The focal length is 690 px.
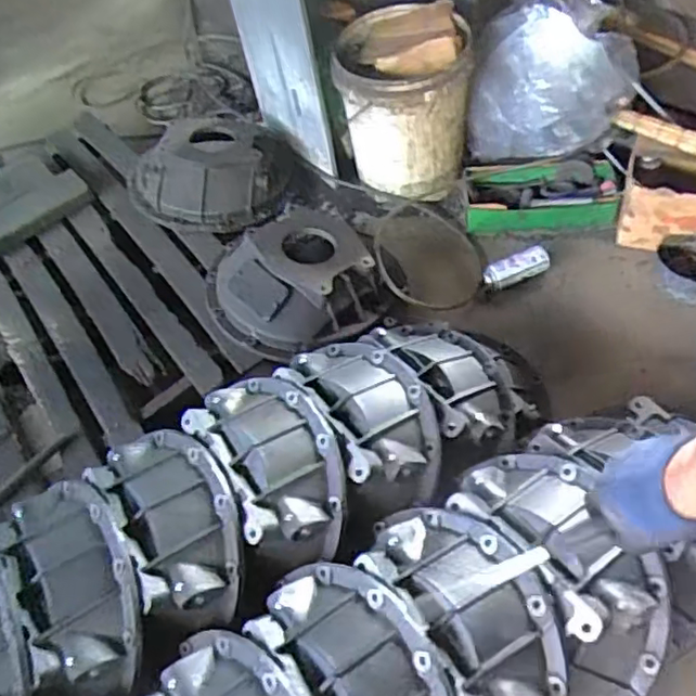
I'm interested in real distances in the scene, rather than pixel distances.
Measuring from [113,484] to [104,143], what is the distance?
1.36 meters

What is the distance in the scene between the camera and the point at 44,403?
1.48m

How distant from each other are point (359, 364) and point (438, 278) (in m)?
0.50

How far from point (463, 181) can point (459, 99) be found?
0.21 meters

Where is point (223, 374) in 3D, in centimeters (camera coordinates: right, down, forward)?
(-26.4, 5.6, 146.0)

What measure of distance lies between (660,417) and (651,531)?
2.290 feet

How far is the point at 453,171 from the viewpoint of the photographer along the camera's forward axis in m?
1.76

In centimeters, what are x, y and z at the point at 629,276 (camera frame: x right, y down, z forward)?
(61.7, -15.6, 150.7)

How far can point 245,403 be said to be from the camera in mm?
1159

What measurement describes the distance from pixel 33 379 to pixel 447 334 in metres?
0.91

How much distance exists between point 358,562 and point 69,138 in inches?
67.23

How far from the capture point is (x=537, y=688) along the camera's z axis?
857mm

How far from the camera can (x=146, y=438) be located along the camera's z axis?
1.16 metres

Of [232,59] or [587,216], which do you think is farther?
[232,59]

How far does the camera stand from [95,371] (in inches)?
58.60

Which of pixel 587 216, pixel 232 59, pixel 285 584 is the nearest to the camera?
pixel 285 584

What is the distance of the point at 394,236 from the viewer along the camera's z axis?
1.75 m

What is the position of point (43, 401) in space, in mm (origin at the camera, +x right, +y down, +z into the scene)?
(-656, 116, 1481)

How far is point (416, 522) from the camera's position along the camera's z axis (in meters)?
1.01

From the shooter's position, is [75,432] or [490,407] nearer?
[490,407]

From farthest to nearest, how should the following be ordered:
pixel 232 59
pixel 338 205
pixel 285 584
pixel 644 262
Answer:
pixel 232 59 > pixel 338 205 > pixel 644 262 > pixel 285 584

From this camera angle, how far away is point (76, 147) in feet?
6.76
